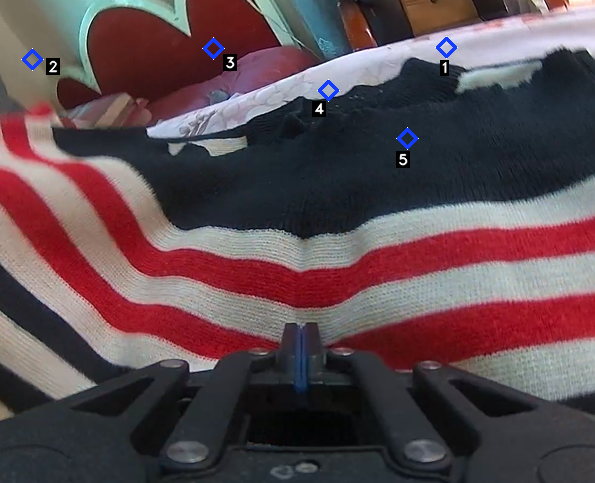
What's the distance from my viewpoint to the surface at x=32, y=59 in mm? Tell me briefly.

1776 mm, roughly.

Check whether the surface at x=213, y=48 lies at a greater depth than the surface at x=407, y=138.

Yep

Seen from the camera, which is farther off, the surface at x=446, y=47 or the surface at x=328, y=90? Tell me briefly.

My answer is the surface at x=328, y=90.

